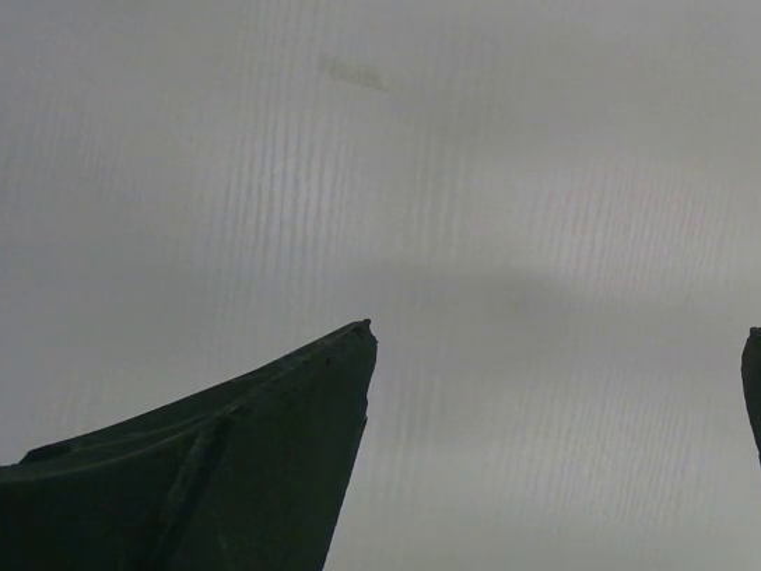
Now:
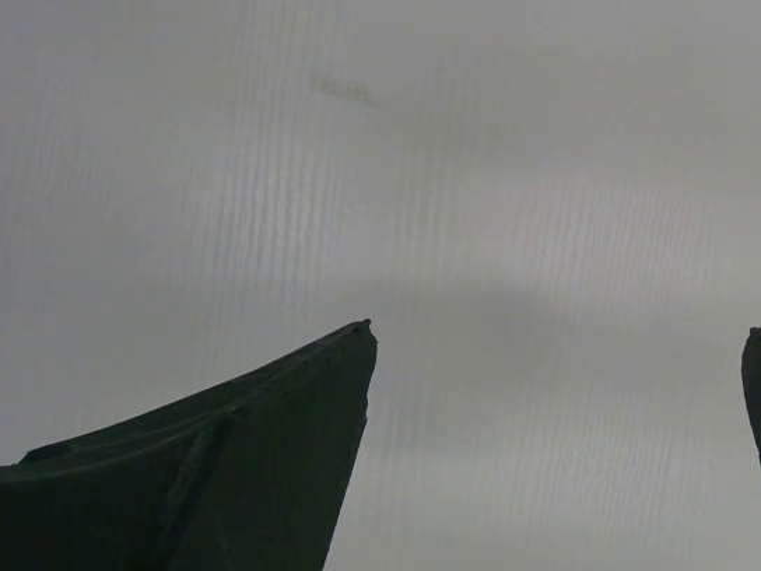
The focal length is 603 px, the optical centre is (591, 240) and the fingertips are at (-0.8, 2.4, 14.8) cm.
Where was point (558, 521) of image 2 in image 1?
[571, 520]
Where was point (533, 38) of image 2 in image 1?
[548, 20]
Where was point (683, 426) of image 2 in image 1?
[700, 424]
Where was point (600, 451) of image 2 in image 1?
[615, 449]
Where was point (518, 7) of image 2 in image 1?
out of view
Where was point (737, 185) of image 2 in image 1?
[758, 174]
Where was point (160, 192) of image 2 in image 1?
[164, 180]
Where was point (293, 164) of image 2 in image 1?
[300, 151]
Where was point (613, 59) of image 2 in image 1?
[630, 42]
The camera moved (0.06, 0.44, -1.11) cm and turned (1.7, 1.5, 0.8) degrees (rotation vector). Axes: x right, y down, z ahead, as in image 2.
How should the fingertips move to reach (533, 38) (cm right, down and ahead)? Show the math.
Same point in image 1: (548, 20)
Lens distortion: small
Corrected for the turn = (548, 20) rotated by (-1.7, -1.5, -0.8) degrees = (530, 40)
Shift in x = 530 - 533 = -3 px, too small to triangulate
Depth ≈ 27.9 cm
Right of the camera = (x - centre x) * depth / focal length = (533 - 591) * 27.9 / 603 = -2.7 cm
Down from the camera = (y - centre y) * depth / focal length = (38 - 240) * 27.9 / 603 = -9.3 cm
Offset = (right, down, depth) - fingertips = (-2.7, -9.3, 27.9) - (-0.8, 2.4, 14.8) = (-1.9, -11.7, 13.1) cm
Between the fingers? no
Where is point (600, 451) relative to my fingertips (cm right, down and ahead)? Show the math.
Same point in image 1: (615, 449)
Lens distortion: small
Corrected for the turn = (615, 449) rotated by (-1.7, -1.5, -0.8) degrees = (602, 469)
Shift in y = 469 - 451 = 18 px
Pixels from centre = 469 - 240 = 229 px
Depth = (focal length * move down - pixels from centre * move ahead) / shift = (603 * 0.44 - 229 * (-1.11)) / 18 = (265.32 - (-254.19)) / 18 = 519.51 / 18 = 28.9 cm
Right of the camera = (x - centre x) * depth / focal length = (600 - 591) * 28.9 / 603 = 0.4 cm
Down from the camera = (y - centre y) * depth / focal length = (451 - 240) * 28.9 / 603 = 10.1 cm
Offset = (right, down, depth) - fingertips = (0.4, 10.1, 28.9) - (-0.8, 2.4, 14.8) = (1.2, 7.7, 14.1) cm
Between the fingers? no
